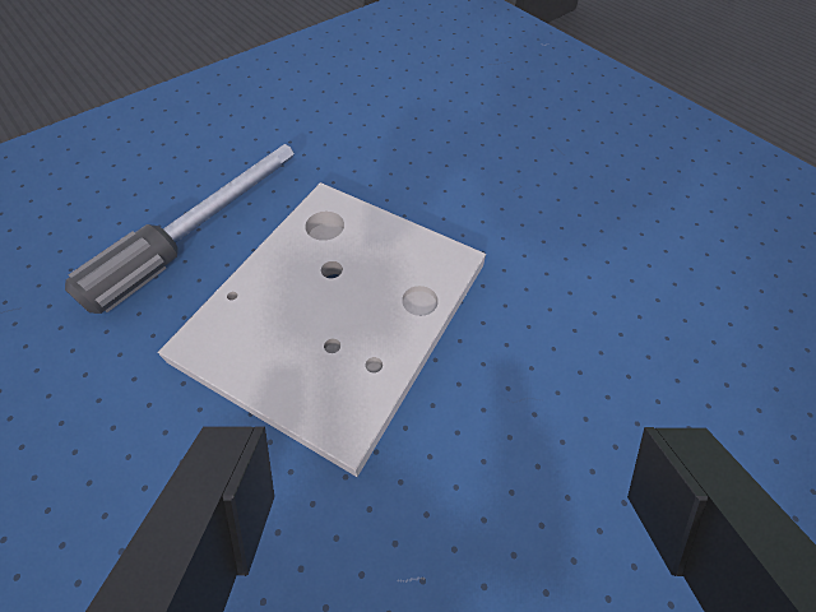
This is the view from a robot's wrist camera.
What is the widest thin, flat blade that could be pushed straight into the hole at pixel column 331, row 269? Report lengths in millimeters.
10 mm
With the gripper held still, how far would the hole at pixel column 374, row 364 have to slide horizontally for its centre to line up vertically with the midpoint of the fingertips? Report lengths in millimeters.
61 mm
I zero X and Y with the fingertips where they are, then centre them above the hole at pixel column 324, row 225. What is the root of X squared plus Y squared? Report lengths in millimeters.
141 mm
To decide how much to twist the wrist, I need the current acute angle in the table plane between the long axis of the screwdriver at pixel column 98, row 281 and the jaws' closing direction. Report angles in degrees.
53 degrees
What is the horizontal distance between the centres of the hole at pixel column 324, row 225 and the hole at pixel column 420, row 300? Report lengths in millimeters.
63 mm
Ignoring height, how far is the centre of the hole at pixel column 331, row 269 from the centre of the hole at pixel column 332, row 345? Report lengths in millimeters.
40 mm
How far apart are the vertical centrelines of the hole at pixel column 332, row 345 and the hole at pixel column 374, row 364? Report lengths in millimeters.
20 mm
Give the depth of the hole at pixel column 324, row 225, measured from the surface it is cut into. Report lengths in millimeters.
9 mm
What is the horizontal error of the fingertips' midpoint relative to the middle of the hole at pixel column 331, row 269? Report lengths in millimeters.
114 mm
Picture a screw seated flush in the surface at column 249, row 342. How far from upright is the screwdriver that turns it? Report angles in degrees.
0 degrees
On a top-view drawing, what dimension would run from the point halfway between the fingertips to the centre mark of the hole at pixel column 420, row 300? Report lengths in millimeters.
89 mm
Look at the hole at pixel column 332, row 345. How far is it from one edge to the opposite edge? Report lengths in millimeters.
7 mm
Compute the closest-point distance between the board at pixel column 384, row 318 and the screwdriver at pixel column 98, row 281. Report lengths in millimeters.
25 mm
